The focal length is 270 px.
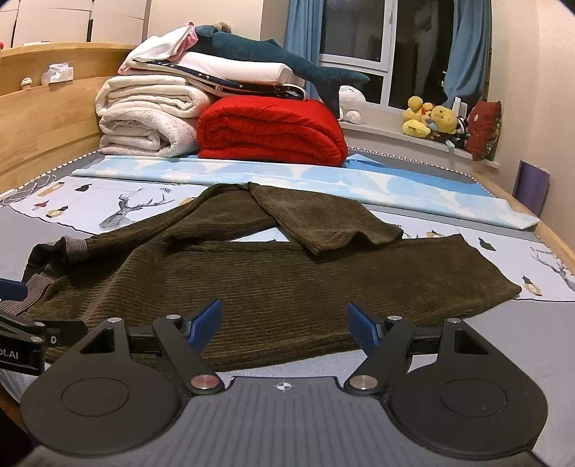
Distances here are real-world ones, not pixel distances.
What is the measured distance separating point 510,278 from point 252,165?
0.858 m

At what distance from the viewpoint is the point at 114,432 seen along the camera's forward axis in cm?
3.5

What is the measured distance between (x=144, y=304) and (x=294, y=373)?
213 millimetres

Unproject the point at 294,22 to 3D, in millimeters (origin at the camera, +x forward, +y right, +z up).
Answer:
(1501, 62, 1609)

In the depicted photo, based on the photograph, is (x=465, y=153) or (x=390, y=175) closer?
(x=390, y=175)

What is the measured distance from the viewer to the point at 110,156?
0.976 metres

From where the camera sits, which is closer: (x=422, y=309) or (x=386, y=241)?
(x=422, y=309)

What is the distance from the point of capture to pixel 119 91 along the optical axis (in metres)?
0.940

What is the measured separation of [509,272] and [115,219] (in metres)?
0.937

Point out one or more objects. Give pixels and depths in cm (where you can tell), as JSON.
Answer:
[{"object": "window", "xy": [355, 32]}, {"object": "plush shark", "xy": [272, 58], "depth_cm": 94.9}, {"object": "folded white blankets", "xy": [143, 119], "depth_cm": 91.0}]

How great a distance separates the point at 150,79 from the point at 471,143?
170.0 cm

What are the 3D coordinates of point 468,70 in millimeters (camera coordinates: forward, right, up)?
(1329, 1328, 1251)

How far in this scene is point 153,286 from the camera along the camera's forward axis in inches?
13.96

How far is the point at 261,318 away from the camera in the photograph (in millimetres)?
336

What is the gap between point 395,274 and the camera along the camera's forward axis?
438mm

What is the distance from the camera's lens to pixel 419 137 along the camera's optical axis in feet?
4.135

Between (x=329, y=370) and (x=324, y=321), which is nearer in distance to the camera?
(x=329, y=370)

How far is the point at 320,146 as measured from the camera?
0.906 meters
